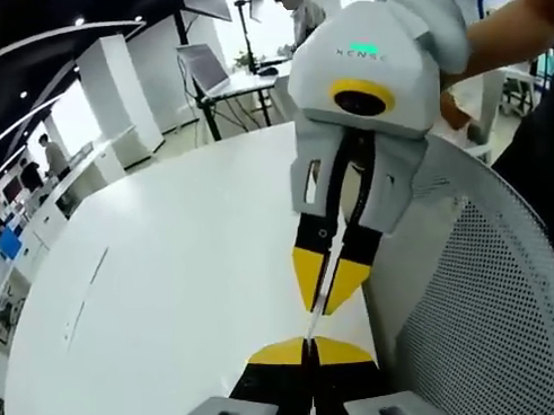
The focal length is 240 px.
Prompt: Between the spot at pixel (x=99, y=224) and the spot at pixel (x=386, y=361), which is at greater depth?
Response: spot at pixel (x=99, y=224)

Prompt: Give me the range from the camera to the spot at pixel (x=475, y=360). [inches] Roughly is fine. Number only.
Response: 5

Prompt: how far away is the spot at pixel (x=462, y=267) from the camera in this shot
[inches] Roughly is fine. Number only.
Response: 7

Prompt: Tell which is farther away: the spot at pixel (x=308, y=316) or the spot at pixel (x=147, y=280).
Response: spot at pixel (x=147, y=280)

